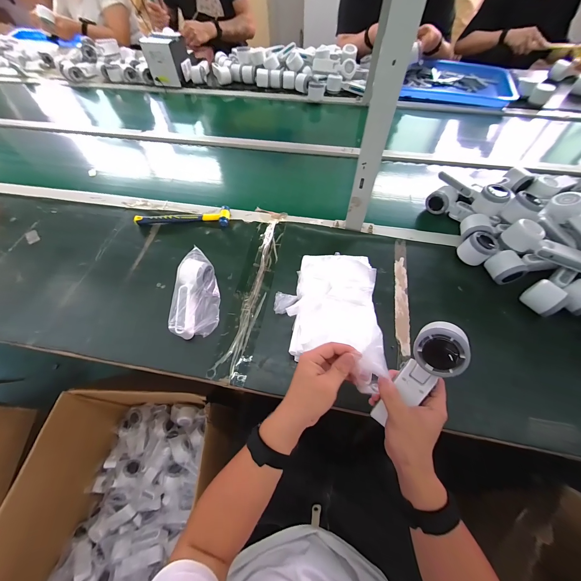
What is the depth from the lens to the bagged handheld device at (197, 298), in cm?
52.5
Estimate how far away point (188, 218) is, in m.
0.66
